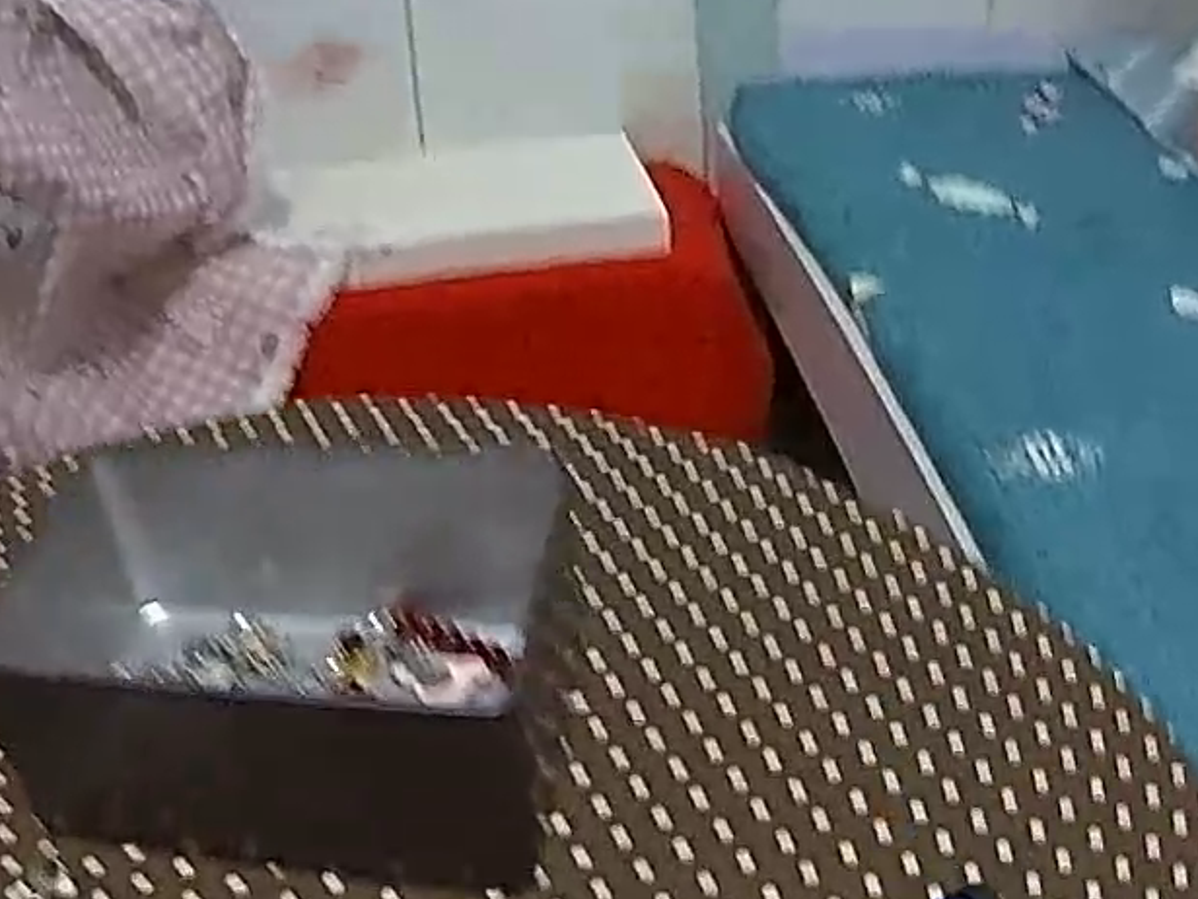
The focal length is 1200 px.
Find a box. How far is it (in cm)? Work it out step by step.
Pixel: (168, 545)
Opposite edges: (244, 857), (281, 444)
Apparent size = sqrt((281 - 244)^2 + (857 - 444)^2) = 415 px
Real size ≈ 11.4 cm
Distance from the camera = focal length * real size / apparent size = 1200 * 11.4 / 415 = 33.0 cm
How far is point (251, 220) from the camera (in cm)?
132.4
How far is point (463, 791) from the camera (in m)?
0.267
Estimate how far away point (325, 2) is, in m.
1.411
